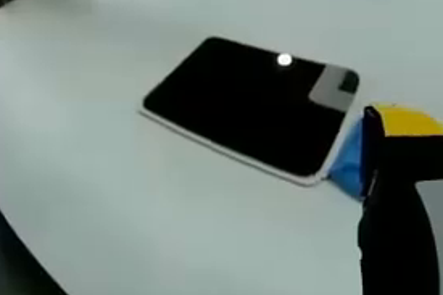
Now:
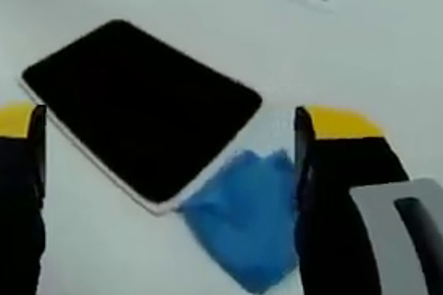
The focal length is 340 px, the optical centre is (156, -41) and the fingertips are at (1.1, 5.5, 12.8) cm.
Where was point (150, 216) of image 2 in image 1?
[304, 189]
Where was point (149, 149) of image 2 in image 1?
[282, 136]
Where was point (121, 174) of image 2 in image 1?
[269, 162]
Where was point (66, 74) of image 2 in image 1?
[183, 93]
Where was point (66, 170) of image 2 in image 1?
[213, 171]
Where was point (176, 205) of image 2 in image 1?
[324, 174]
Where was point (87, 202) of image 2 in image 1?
[246, 193]
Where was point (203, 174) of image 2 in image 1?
[336, 145]
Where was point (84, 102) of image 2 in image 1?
[208, 113]
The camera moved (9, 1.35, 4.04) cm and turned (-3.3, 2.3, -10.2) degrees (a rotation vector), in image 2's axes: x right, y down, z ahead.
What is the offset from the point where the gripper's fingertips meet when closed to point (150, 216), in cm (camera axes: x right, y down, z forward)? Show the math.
Same point in image 1: (304, 189)
Lens distortion: too large to triangulate
Estimated depth ≈ 20.9 cm
Right of the camera ≈ -0.4 cm
Down from the camera ≈ 20.0 cm
Offset = (right, down, depth) − fingertips = (-0.4, 20.0, 20.9) − (1.1, 5.5, 12.8) = (-1.5, 14.5, 8.1) cm
Is that point where the fingertips would close? no
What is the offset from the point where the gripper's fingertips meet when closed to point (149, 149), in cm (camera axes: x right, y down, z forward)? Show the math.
Same point in image 1: (282, 136)
Lens distortion: too large to triangulate
Estimated depth ≈ 26.6 cm
Right of the camera ≈ -0.6 cm
Down from the camera ≈ 16.7 cm
Offset = (right, down, depth) − fingertips = (-0.6, 16.7, 26.6) − (1.1, 5.5, 12.8) = (-1.7, 11.2, 13.8) cm
Is that point where the fingertips would close? no
